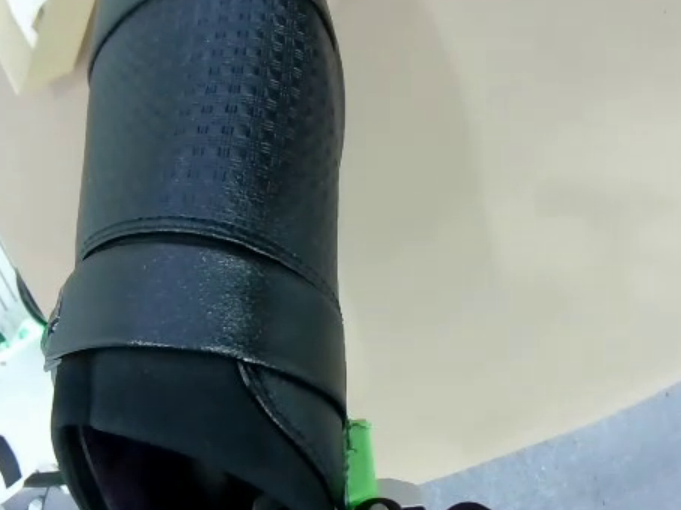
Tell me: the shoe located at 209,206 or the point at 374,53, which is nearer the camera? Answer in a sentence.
Depth-wise, of the shoe located at 209,206 and the point at 374,53, the nearer is the shoe located at 209,206.
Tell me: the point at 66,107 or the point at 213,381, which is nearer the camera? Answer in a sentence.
Depth-wise, of the point at 66,107 and the point at 213,381, the nearer is the point at 213,381.
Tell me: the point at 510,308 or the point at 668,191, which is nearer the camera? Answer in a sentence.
Depth-wise, of the point at 510,308 and the point at 668,191, the nearer is the point at 668,191.
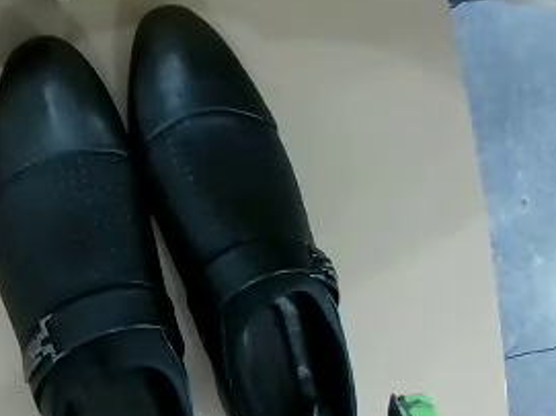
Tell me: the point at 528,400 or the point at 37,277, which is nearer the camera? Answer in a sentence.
Depth-wise, of the point at 528,400 and the point at 37,277, the nearer is the point at 37,277.
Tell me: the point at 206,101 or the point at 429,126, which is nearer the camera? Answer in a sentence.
Depth-wise, of the point at 206,101 and the point at 429,126, the nearer is the point at 206,101.
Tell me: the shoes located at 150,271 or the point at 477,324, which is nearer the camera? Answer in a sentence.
Depth-wise, of the shoes located at 150,271 and the point at 477,324, the nearer is the shoes located at 150,271.
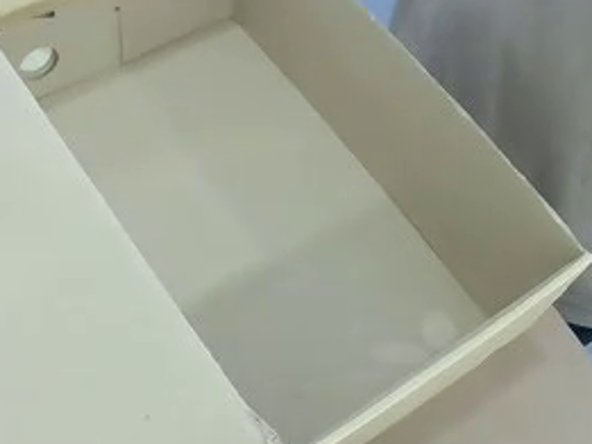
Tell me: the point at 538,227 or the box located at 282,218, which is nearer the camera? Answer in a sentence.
Depth-wise, of the point at 538,227 and the box located at 282,218, the nearer is the point at 538,227.
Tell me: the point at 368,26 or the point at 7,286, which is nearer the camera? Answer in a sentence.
Depth-wise, of the point at 368,26 and the point at 7,286, the nearer is the point at 7,286.
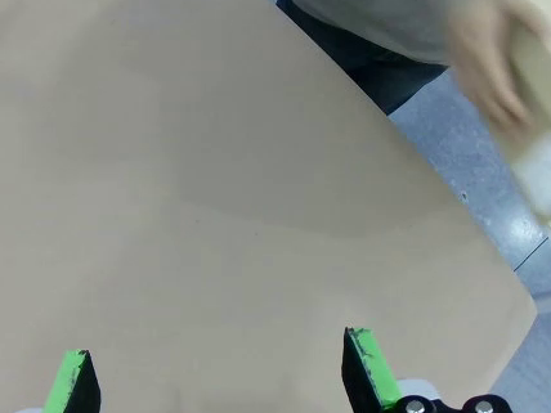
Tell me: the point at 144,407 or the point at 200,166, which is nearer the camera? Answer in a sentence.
Depth-wise, of the point at 144,407 and the point at 200,166, the nearer is the point at 144,407.
